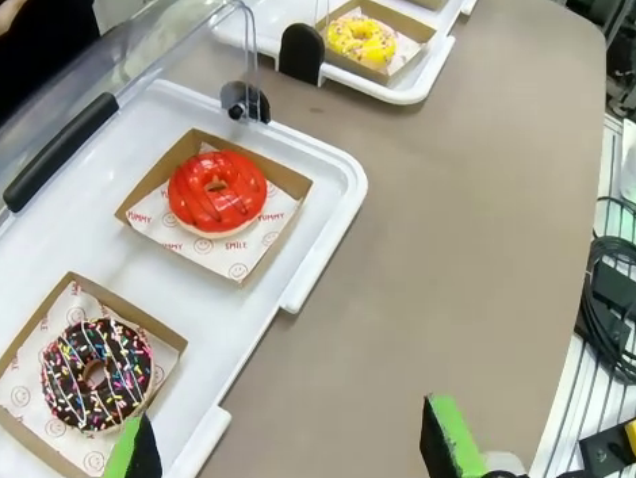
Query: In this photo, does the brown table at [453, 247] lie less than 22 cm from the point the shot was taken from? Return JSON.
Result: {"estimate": false}
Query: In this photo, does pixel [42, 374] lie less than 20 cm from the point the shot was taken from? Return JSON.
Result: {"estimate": false}
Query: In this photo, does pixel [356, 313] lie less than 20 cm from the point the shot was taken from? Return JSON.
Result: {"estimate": false}
